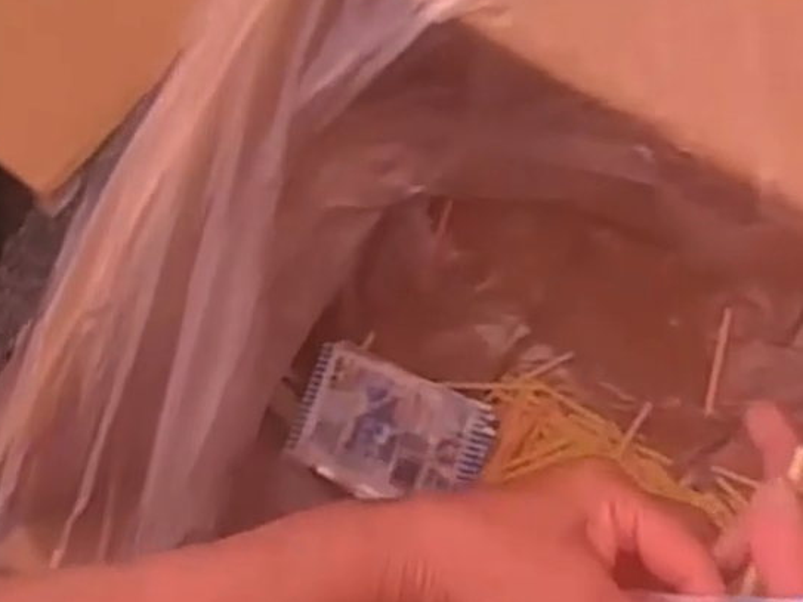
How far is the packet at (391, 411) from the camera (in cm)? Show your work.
Opposite edges: (302, 396), (480, 472)
Actual size ≈ 11.3 cm
Size in the image = √((480 - 302)² + (472 - 396)²) = 194 px
Focal length ≈ 950 px
Depth = focal length · actual size / size in the image = 950 · 11.3 / 194 = 55.3 cm
